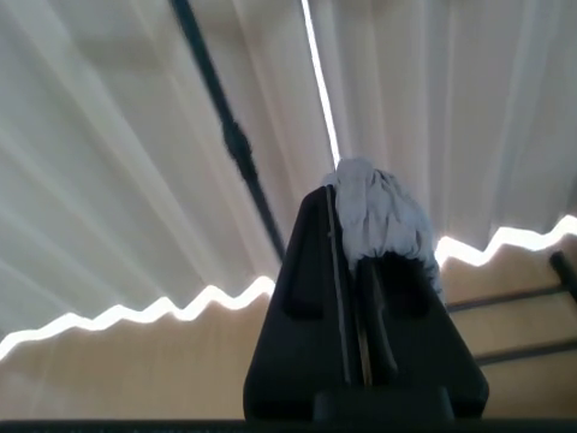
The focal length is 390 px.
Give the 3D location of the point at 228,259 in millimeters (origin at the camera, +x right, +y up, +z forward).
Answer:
(-177, -126, 1199)

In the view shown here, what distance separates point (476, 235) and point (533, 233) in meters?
0.197

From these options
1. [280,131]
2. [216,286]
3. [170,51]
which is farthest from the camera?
[216,286]

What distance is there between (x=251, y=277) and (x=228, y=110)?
0.873 meters

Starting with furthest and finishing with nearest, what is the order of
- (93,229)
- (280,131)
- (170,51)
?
(93,229)
(280,131)
(170,51)

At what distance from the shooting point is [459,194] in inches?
40.84

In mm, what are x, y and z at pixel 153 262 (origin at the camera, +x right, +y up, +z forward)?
(-397, -135, 1190)

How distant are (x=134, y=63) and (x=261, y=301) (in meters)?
0.842

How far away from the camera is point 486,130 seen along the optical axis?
2.810 feet

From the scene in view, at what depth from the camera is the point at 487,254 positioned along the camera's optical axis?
1210 mm

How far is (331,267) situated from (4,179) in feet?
3.542

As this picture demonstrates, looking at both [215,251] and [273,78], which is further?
[215,251]

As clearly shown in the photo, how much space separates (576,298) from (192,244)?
42.62 inches

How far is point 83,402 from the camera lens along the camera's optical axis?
1.269 meters

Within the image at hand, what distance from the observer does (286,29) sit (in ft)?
2.251

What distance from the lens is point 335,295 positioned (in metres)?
0.078

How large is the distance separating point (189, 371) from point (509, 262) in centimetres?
104.3

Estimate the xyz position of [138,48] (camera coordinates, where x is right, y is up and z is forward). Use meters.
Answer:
(-0.264, 0.298, 0.714)

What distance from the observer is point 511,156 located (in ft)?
3.018

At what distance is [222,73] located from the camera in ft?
2.478

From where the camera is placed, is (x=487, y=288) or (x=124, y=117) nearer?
(x=124, y=117)

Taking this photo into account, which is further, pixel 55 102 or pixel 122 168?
pixel 122 168

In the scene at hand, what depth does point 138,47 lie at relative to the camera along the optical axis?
71.4 centimetres
